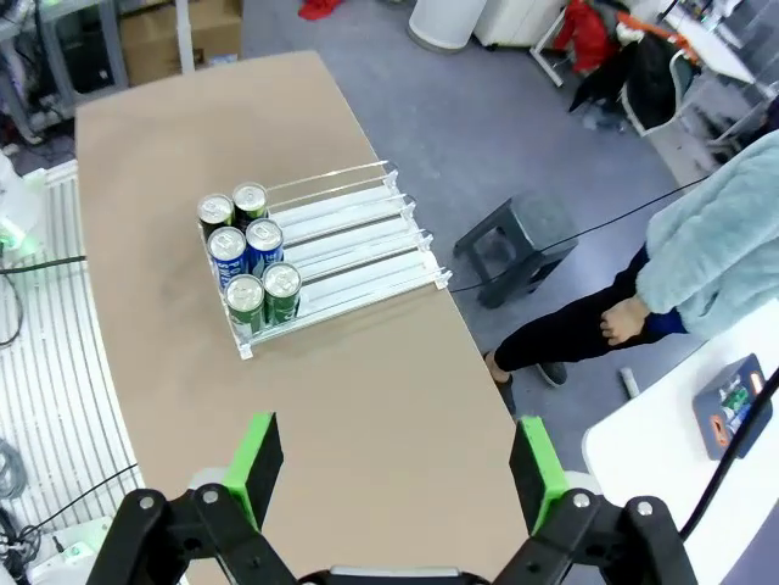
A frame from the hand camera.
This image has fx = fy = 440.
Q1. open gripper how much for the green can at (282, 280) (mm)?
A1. 45 millimetres, roughly.

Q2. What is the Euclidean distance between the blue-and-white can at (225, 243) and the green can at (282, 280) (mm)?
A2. Approximately 98 millimetres.

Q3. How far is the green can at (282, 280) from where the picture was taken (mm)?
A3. The camera is 571 millimetres from the green can at (282, 280).

